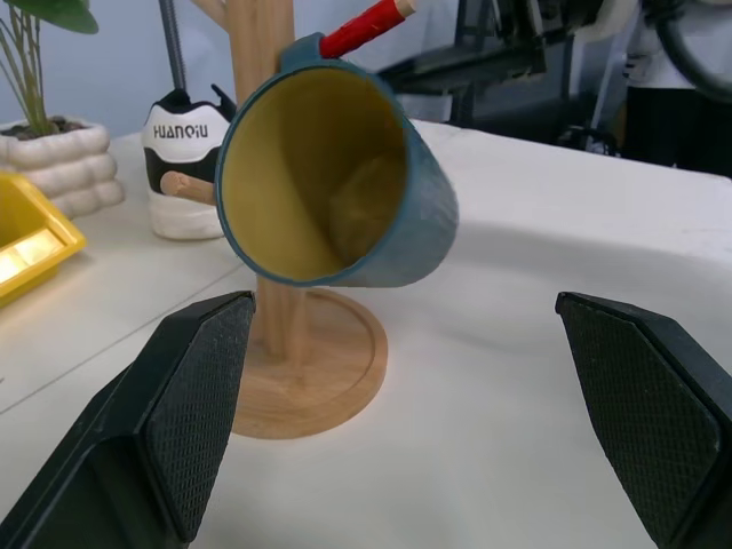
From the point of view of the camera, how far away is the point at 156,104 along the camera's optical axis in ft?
1.245

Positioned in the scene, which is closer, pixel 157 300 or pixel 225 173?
pixel 225 173

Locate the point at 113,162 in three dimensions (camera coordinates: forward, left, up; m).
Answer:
(0.469, 0.266, 0.120)

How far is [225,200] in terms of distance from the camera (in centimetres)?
18.0

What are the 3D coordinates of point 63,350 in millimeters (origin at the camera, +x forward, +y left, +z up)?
(295, 201, -49)

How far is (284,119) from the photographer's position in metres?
0.185

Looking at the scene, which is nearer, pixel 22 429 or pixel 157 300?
pixel 22 429

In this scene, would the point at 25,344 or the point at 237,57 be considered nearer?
the point at 237,57

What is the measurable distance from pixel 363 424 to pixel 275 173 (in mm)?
145

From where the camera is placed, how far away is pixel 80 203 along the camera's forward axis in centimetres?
45.1

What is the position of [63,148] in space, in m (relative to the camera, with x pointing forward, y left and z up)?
(0.423, 0.289, 0.123)

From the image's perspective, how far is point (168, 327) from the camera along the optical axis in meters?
0.075

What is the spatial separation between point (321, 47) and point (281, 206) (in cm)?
6.9

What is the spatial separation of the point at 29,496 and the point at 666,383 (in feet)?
0.281

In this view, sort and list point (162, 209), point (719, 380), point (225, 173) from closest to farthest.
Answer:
point (719, 380), point (225, 173), point (162, 209)

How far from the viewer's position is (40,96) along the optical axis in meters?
0.440

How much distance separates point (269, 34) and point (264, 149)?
0.050 meters

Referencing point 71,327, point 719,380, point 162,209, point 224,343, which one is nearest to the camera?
point 719,380

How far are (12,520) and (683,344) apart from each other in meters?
0.093

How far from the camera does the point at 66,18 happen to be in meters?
0.397

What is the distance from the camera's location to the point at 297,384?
259 millimetres

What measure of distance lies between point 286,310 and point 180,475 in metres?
0.197

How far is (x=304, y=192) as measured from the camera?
213mm
